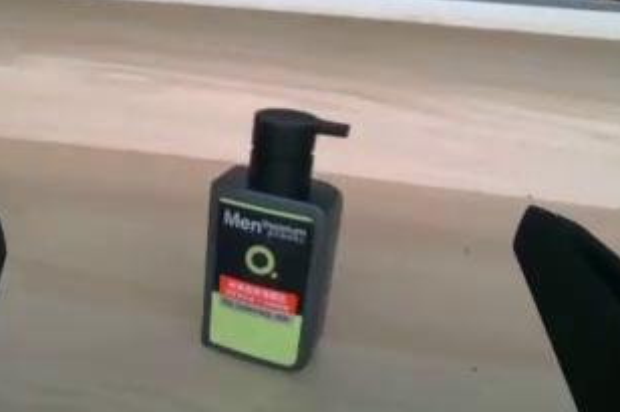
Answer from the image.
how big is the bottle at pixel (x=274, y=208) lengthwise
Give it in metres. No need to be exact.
0.14 metres.

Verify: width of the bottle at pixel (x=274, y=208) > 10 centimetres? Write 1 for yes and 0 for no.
0

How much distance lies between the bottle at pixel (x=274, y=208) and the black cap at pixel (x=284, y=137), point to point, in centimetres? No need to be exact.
4 centimetres.

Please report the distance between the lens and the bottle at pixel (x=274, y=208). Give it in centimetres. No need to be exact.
34 centimetres.

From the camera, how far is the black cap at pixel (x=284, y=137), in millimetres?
330 millimetres.

